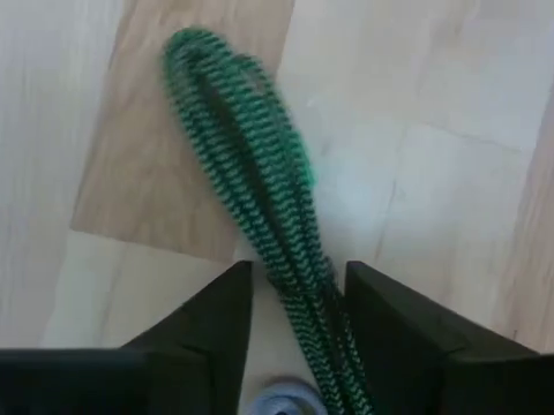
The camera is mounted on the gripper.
What's the z-distance of pixel <450, 50> from the camera in inches?
Answer:
4.5
What's the z-distance of pixel <54, 224> from the camera in inches?
Answer:
3.8
What's the z-distance of pixel <489, 312> from the camera in inches?
Answer:
4.7
